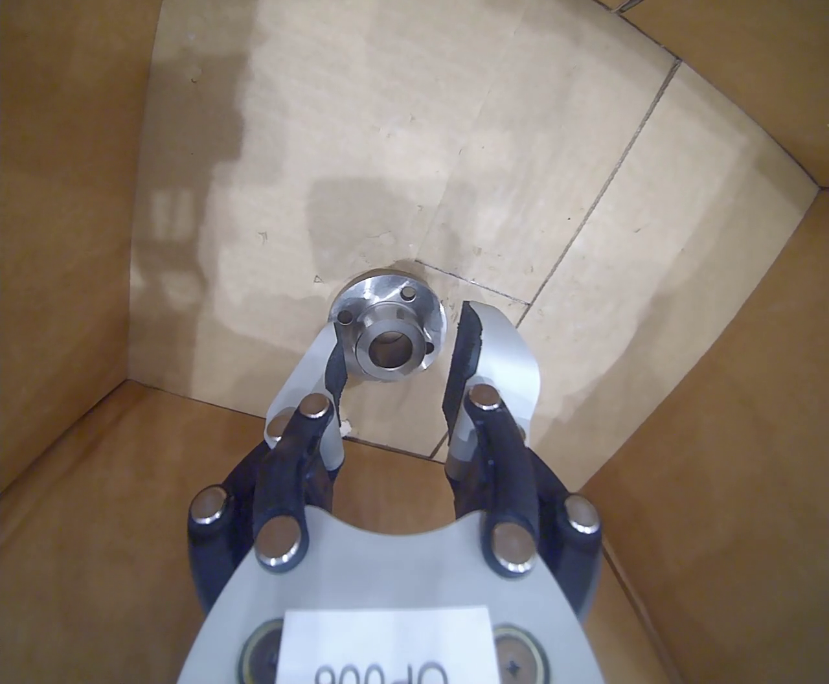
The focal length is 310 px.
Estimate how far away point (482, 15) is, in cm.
9.7
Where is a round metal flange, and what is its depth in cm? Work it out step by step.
Pixel: (390, 317)
Edge pixels: (371, 272), (408, 375)
Size in pixels = √((408 - 371)² + (375 - 272)²) = 109 px
Physical size ≈ 4.9 cm
Distance from the camera = focal length · physical size / size in pixels = 310 · 4.9 / 109 = 13.9 cm
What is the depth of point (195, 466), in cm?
13.3
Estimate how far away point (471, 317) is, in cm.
11.0
